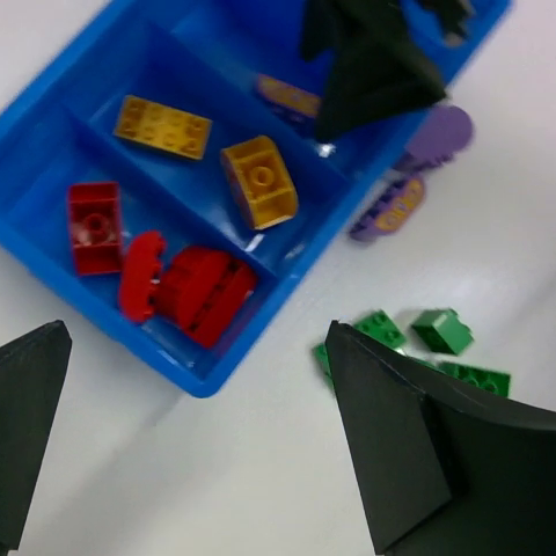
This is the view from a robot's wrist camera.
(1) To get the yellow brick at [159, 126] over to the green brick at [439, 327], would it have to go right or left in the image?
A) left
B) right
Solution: B
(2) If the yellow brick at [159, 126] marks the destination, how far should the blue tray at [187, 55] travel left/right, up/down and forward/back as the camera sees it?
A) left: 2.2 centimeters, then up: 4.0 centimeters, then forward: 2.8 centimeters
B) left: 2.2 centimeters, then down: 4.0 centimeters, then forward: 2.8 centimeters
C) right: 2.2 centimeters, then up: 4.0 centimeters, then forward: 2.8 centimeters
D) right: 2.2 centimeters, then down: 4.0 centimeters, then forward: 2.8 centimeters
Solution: B
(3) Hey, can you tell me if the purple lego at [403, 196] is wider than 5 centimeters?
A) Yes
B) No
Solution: B
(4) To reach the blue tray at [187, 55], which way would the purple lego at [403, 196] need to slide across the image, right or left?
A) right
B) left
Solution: B
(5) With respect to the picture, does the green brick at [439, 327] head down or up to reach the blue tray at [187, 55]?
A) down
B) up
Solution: B
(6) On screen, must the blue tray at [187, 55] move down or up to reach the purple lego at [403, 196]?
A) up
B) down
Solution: B
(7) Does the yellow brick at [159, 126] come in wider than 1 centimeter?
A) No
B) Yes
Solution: B
